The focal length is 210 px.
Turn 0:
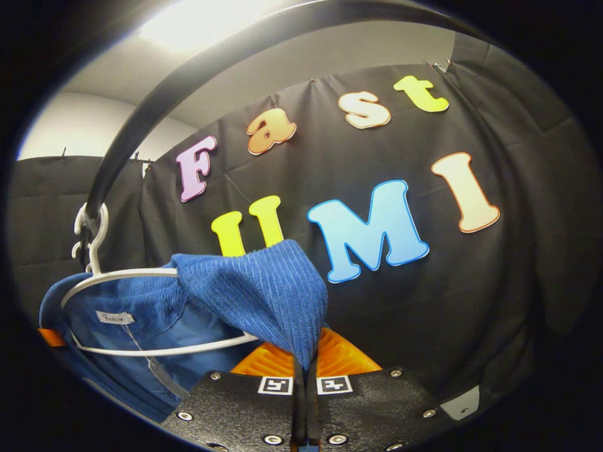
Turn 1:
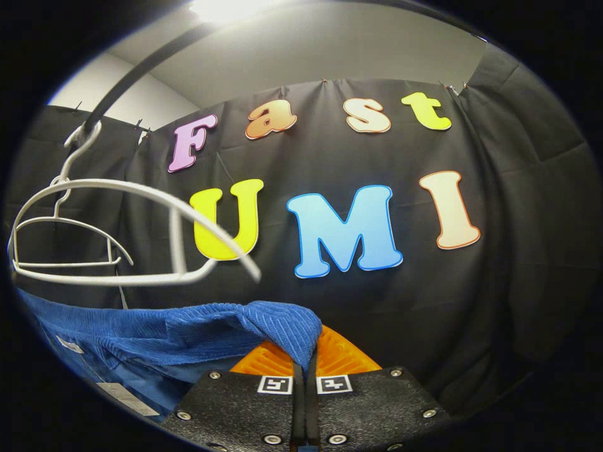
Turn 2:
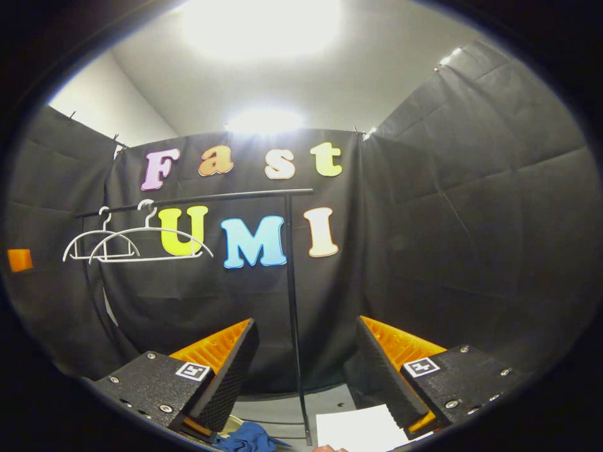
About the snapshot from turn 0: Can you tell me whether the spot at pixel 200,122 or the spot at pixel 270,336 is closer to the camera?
Should be the spot at pixel 270,336.
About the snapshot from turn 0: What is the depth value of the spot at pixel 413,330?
The camera is 504 millimeters from the spot at pixel 413,330.
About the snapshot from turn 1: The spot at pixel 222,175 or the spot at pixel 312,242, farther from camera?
I think the spot at pixel 222,175.
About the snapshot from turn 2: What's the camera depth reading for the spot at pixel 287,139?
1200 millimeters or so.
